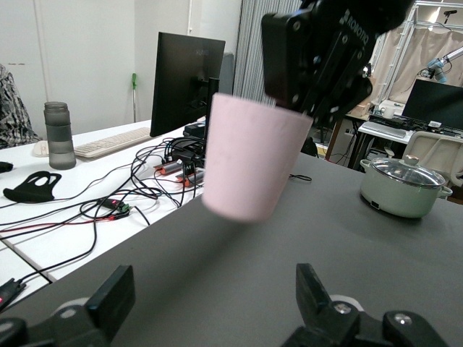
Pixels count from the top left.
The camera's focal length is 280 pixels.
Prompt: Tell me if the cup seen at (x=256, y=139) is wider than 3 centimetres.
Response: Yes

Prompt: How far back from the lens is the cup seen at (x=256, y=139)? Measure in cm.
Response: 20.1 centimetres

